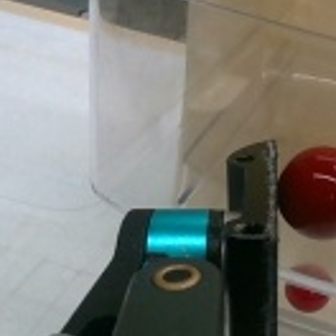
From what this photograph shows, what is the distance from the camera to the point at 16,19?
1.738 feet

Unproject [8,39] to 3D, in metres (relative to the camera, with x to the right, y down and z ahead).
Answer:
(-0.130, -0.108, 0.493)

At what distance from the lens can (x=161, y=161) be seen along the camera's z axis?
0.15 m

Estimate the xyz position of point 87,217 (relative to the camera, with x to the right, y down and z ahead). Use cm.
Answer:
(-4.1, 2.6, 30.6)

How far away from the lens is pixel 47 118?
1.278 feet

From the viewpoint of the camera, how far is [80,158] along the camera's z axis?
352 millimetres

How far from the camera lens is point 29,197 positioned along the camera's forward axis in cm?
31.9

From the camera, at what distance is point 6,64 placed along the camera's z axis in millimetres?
453

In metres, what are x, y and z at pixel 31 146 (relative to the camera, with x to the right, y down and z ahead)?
(-0.081, -0.013, 0.360)

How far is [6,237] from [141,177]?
5.89 inches

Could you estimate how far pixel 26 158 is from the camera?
0.35 metres

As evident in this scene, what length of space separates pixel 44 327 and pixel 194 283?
0.642 ft

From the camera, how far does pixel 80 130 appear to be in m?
0.38

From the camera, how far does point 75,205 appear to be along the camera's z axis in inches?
12.41
